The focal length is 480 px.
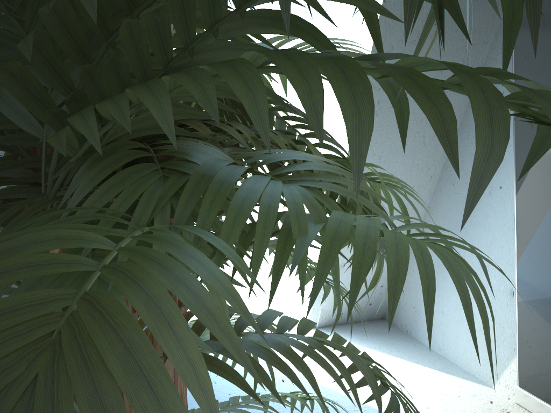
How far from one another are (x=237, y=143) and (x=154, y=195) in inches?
10.9

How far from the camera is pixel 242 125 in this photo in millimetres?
492

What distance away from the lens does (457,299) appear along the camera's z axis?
1.93m

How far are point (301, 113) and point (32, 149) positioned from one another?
0.28 metres

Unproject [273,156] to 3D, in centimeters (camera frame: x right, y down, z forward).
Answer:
(0, -4, 37)

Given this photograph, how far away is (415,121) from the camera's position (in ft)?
5.86

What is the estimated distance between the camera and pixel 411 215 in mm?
2122

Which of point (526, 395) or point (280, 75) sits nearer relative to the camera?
point (280, 75)

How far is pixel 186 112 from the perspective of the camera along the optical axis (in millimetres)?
344

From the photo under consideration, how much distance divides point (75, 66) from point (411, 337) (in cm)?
223

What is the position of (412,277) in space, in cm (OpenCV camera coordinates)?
(65, 34, 228)

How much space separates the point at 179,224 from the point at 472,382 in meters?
1.83

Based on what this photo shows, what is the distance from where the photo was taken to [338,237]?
0.28 m

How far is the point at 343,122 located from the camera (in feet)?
6.02

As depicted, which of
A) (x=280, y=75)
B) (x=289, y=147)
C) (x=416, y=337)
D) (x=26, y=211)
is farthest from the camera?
(x=416, y=337)

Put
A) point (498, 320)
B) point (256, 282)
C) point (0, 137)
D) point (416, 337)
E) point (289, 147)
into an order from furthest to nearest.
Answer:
point (416, 337) > point (498, 320) > point (289, 147) > point (0, 137) > point (256, 282)

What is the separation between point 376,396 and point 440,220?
1699mm

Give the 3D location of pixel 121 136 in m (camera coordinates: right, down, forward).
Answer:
(-0.11, -0.05, 0.35)

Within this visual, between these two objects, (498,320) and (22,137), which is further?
(498,320)

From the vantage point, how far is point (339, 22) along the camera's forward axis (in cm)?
181

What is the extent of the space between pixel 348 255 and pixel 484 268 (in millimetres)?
1877

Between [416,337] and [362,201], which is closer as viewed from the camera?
[362,201]

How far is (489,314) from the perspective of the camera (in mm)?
1744
